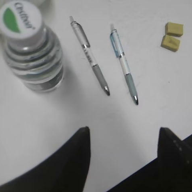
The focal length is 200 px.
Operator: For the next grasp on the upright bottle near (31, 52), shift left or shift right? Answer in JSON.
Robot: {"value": "left"}
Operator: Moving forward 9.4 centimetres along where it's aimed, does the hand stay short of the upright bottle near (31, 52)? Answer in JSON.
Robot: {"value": false}
